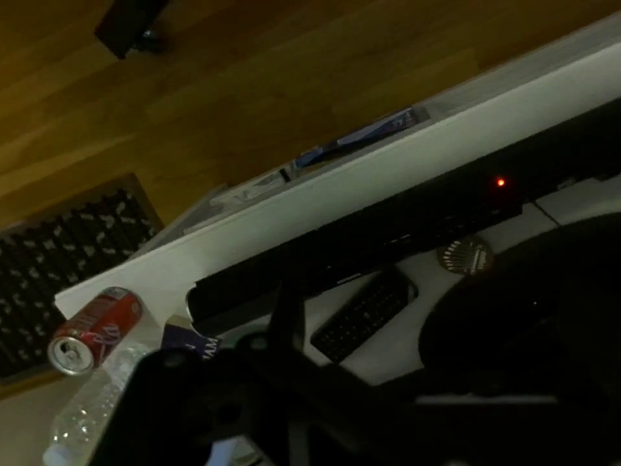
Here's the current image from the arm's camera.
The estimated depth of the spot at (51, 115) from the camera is 124.6 cm.
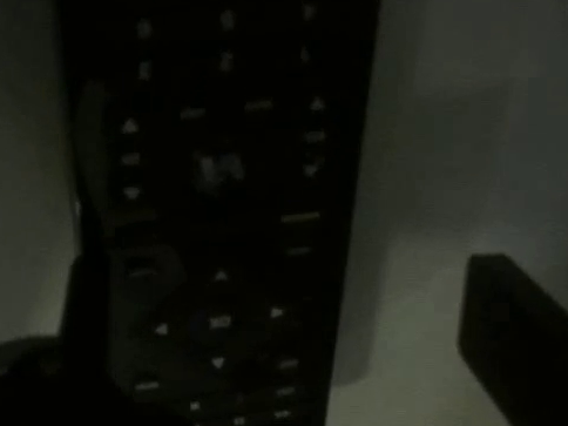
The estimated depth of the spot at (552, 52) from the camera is 18.5 cm.
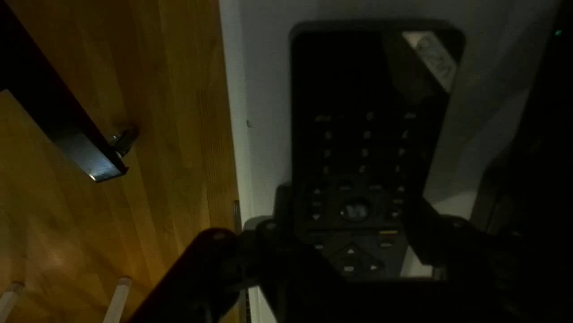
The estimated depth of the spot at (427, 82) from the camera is 11.7 cm.
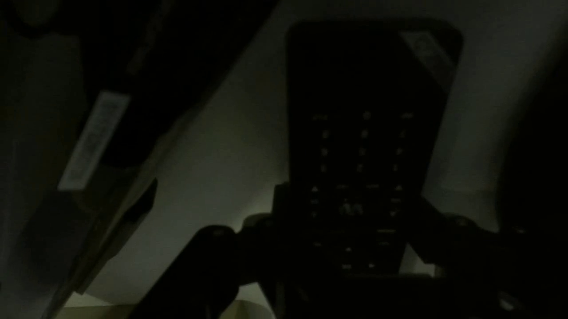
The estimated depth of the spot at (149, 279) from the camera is 21.5 cm.
